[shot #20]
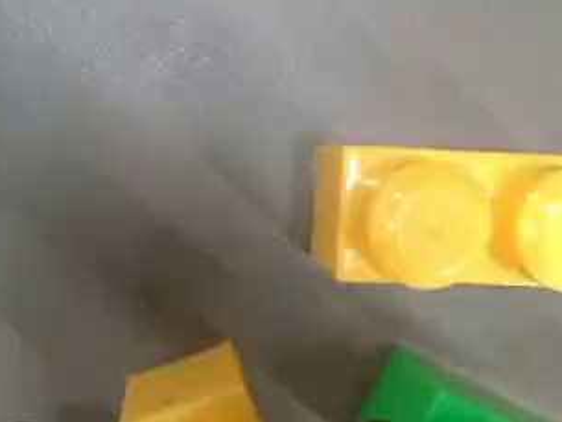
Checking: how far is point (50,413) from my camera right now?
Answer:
It's 19.1 centimetres away.
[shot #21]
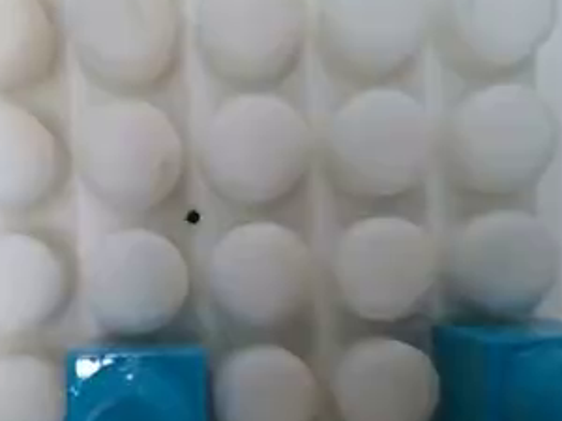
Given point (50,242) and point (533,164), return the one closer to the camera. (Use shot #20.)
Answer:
Point (533,164) is nearer.
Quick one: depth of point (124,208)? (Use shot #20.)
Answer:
I'd estimate 19.0 centimetres.
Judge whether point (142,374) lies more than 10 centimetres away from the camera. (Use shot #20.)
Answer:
yes
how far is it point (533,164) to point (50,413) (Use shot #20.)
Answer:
~14.0 centimetres
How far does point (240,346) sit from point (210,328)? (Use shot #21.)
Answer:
Somewhere around 0.9 centimetres.
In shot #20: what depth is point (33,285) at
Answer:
Maybe 18.8 centimetres.
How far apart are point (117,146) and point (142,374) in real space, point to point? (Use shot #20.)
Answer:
It's about 6.2 centimetres.
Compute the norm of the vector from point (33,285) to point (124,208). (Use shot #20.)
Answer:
Straight line: 3.2 centimetres.
